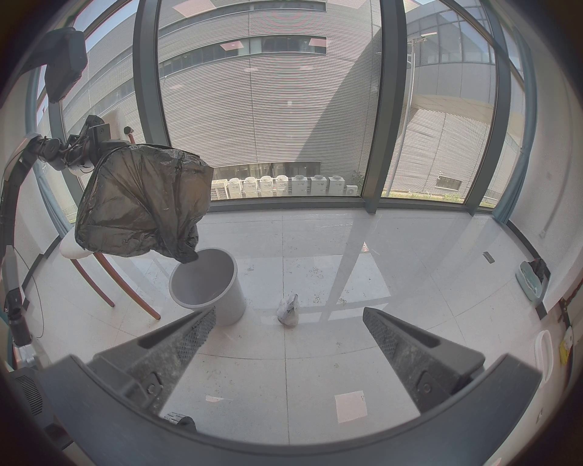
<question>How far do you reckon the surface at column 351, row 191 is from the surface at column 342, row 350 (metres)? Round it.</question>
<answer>1.06 m</answer>
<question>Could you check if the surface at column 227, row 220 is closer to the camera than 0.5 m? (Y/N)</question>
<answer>N</answer>
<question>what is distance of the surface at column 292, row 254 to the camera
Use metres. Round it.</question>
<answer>0.82 m</answer>
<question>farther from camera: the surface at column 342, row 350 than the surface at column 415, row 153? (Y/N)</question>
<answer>N</answer>
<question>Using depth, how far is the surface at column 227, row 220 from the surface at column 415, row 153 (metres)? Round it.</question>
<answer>1.52 m</answer>
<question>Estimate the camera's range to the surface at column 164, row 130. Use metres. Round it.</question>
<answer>0.77 m</answer>
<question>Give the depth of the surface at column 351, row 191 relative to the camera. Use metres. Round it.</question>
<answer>1.17 m</answer>
